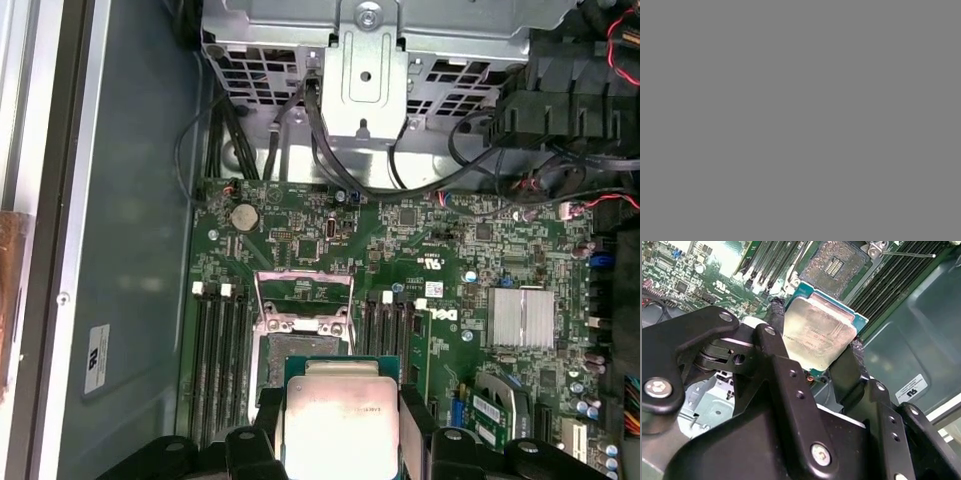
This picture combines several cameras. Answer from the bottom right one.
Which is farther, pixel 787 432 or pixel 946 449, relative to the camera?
pixel 946 449

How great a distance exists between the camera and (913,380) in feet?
0.721

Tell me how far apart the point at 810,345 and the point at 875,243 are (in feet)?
0.528

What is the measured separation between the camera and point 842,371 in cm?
14.5

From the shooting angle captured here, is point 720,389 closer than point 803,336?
No

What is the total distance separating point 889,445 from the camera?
8.1 cm

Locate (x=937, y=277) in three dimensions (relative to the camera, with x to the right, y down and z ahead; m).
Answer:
(0.144, -0.088, 0.260)

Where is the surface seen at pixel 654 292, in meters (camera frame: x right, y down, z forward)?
(-0.171, -0.079, 0.277)

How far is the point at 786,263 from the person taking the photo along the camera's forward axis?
25.7 cm

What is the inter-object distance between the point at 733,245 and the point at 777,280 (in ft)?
0.189

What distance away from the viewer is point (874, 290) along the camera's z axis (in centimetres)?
27.4

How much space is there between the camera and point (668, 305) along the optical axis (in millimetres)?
289

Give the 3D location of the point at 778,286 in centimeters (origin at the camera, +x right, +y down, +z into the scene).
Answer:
(-2.6, -8.3, 27.3)

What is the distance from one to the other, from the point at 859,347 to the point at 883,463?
8.7cm

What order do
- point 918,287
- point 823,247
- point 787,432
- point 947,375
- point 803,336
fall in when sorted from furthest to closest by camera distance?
1. point 918,287
2. point 823,247
3. point 947,375
4. point 803,336
5. point 787,432

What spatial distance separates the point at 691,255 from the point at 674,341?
0.722 ft

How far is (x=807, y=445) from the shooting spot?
0.205 ft

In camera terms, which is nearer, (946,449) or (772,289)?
(946,449)

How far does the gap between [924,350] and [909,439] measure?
0.468 ft

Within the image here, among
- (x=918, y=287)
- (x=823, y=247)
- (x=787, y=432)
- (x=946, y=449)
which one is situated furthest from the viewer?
(x=918, y=287)

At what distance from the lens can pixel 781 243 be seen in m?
0.244

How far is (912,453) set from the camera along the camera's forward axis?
104 mm

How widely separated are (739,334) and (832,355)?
0.066 m
